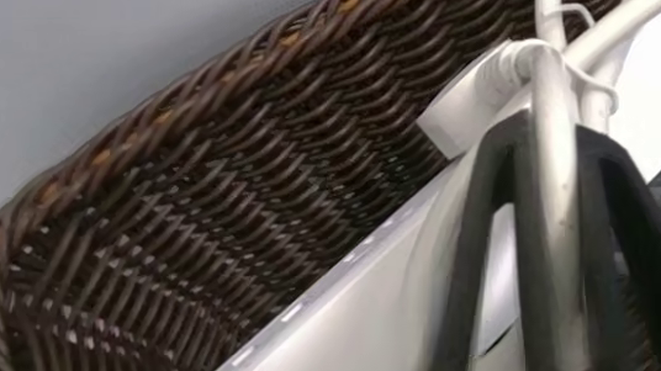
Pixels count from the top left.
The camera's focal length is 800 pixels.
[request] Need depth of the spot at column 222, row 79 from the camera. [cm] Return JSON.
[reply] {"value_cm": 22.8}
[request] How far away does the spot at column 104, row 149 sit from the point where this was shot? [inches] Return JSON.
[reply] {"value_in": 9.1}
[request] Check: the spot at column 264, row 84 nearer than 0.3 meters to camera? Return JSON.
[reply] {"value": true}
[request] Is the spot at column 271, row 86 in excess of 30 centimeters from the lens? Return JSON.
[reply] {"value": false}
